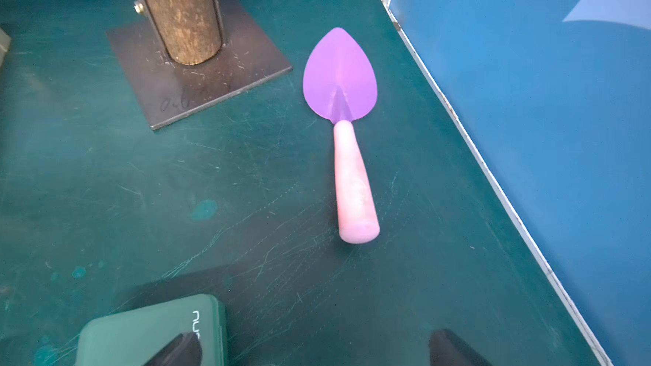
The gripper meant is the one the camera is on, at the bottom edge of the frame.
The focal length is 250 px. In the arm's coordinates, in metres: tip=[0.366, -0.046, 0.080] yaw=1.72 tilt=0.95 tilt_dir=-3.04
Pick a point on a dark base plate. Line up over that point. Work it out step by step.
Dark base plate: pixel (175, 89)
Where the gripper would land: (303, 350)
Error right in the image ≈ -0.126 m
Error up in the image ≈ 0.204 m
Image right, in the arm's axes = (cos(yaw), sin(yaw)) = (cos(1.72), sin(1.72)) = (-0.149, 0.989)
Image up, in the arm's axes = (-sin(yaw), cos(yaw)) = (-0.989, -0.149)
Move = error right × image right + error up × image up = -0.126 × (-0.149, 0.989) + 0.204 × (-0.989, -0.149) = (-0.183, -0.155) m
New position = tip + move = (0.366, -0.046) + (-0.183, -0.155) = (0.183, -0.201) m
Distance to move = √((-0.183)² + (-0.155)²) = 0.240 m
Lined up already (within 0.02 m)? 0.240 ≥ 0.02, so no
